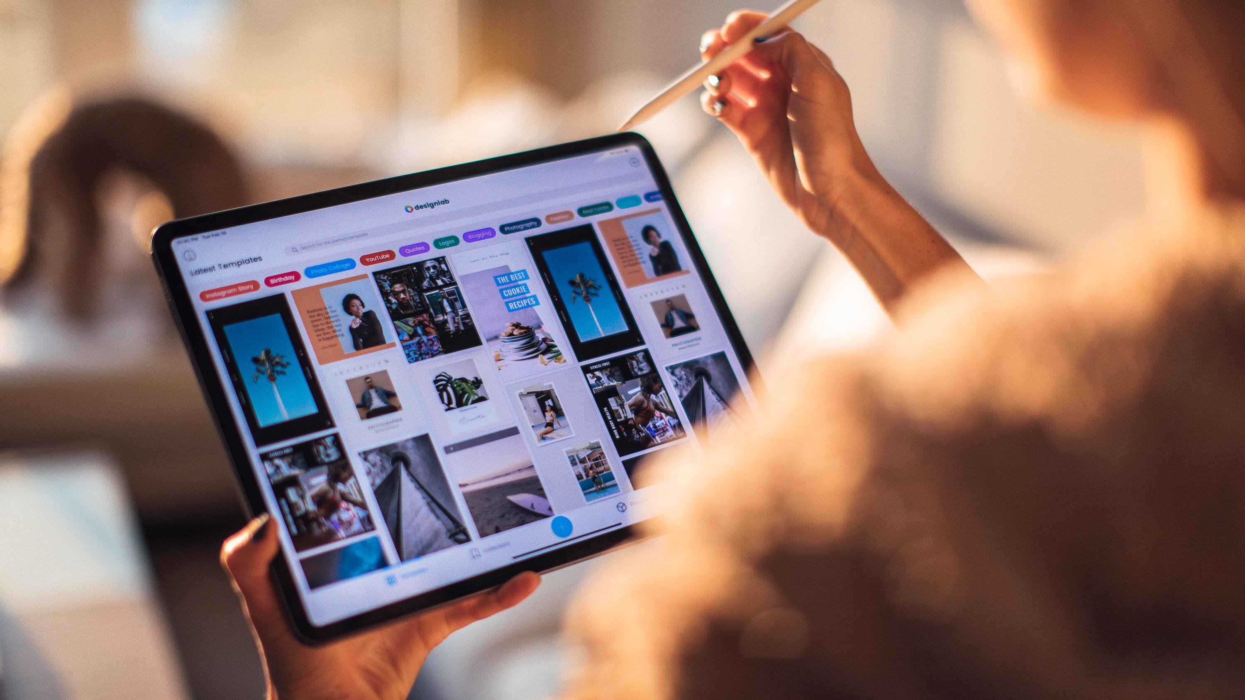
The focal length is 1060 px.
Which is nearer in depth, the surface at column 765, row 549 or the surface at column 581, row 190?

The surface at column 765, row 549 is closer to the camera.

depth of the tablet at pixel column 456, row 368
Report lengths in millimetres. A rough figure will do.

The tablet at pixel column 456, row 368 sits about 540 millimetres away.

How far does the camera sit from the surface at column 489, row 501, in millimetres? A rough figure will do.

Depth: 517 millimetres.

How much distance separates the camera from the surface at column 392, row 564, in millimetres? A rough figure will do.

Looks like 497 millimetres.

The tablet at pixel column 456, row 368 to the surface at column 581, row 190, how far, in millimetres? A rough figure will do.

The distance is about 129 millimetres.

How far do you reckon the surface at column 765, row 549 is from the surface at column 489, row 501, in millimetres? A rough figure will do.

Close to 281 millimetres.

